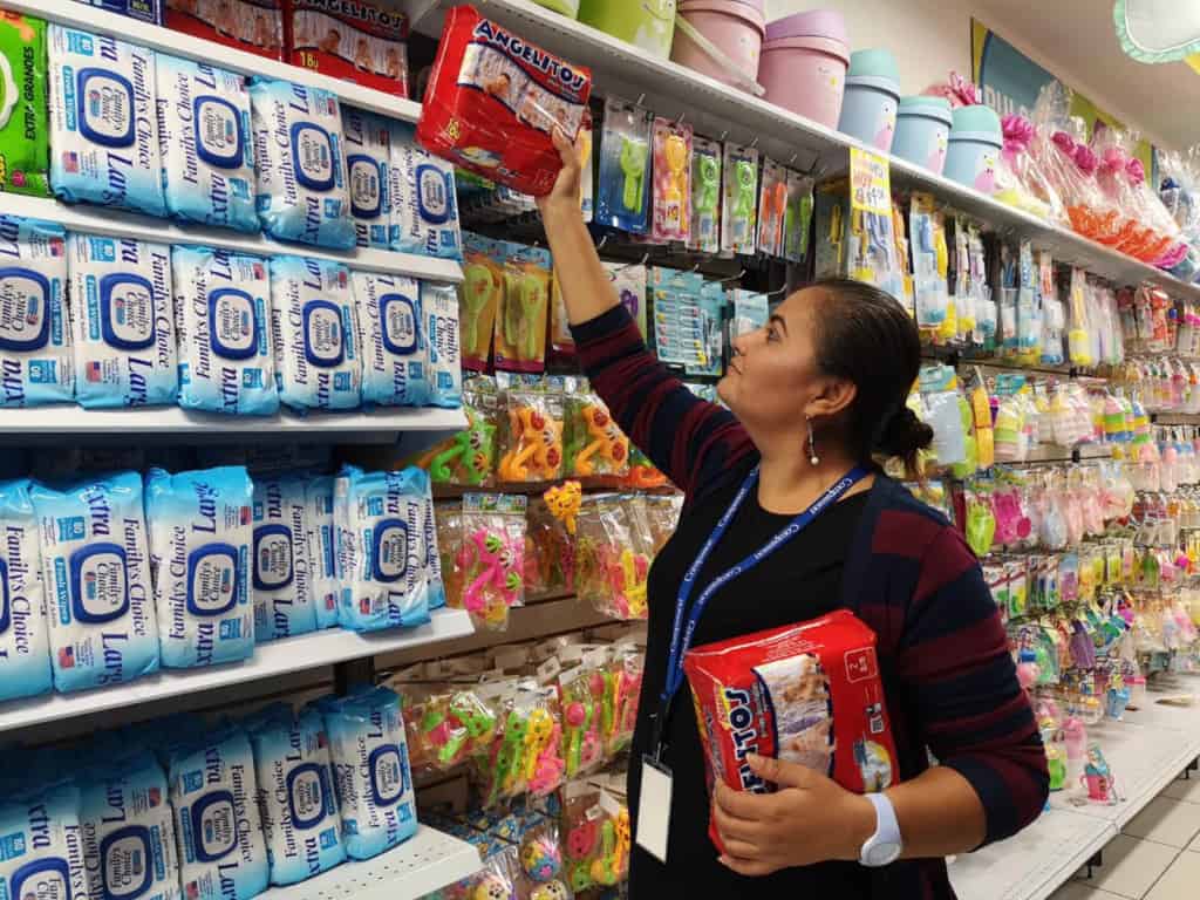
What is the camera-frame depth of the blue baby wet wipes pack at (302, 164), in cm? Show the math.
Edges: (296, 84), (308, 247)
Physical span across the view ≈ 24.7 cm
Span in the image = √((308 − 296)² + (247 − 84)²) = 163 px
Focal length ≈ 890 px
Depth = focal length × physical span ÷ span in the image = 890 × 24.7 ÷ 163 = 134.9 cm
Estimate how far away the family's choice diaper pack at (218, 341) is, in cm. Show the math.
Edges: (220, 249), (228, 414)
Physical span across the view ≈ 23.5 cm
Span in the image = √((228 − 220)² + (414 − 249)²) = 165 px
Depth = focal length × physical span ÷ span in the image = 890 × 23.5 ÷ 165 = 126.8 cm
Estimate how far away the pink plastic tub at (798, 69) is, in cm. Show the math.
Edges: (822, 9), (822, 125)
Physical span across the view ≈ 30.8 cm
Span in the image = 125 − 9 = 116 px
Depth = focal length × physical span ÷ span in the image = 890 × 30.8 ÷ 116 = 236.3 cm
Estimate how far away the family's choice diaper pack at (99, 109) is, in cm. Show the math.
Edges: (105, 37), (108, 207)
Physical span across the view ≈ 22.0 cm
Span in the image = √((108 − 105)² + (207 − 37)²) = 170 px
Depth = focal length × physical span ÷ span in the image = 890 × 22.0 ÷ 170 = 115.2 cm
